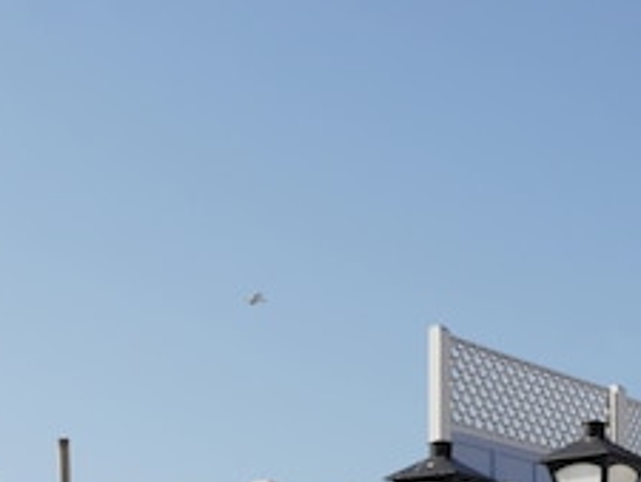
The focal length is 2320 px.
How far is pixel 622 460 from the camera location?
34.1ft

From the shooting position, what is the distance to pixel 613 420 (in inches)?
602

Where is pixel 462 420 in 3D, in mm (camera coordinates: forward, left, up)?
(13694, -841, -1060)

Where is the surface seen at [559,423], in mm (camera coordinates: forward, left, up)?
(14893, -1539, -1175)

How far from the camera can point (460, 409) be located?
44.9ft

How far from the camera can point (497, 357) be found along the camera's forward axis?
1419 cm

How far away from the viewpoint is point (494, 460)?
14.0 m

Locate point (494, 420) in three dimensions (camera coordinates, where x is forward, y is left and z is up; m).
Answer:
(14.08, -1.06, -1.09)

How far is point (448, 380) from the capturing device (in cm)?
1358

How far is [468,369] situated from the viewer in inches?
546

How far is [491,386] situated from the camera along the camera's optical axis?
1413 centimetres

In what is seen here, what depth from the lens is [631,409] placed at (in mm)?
15535
